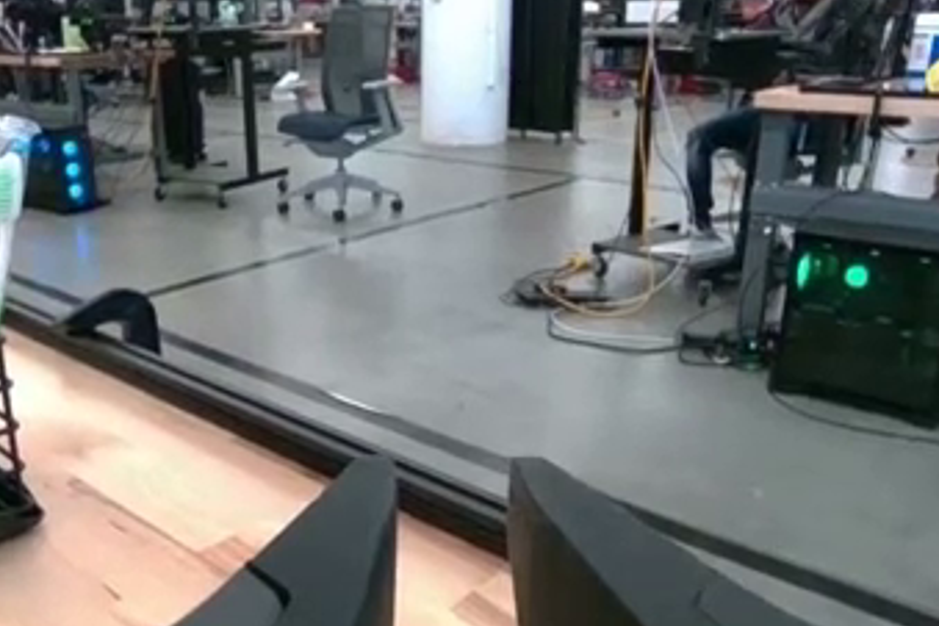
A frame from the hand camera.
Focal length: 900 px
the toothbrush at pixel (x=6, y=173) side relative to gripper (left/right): Left.
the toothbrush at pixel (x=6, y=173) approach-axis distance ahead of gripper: 29.2 centimeters.
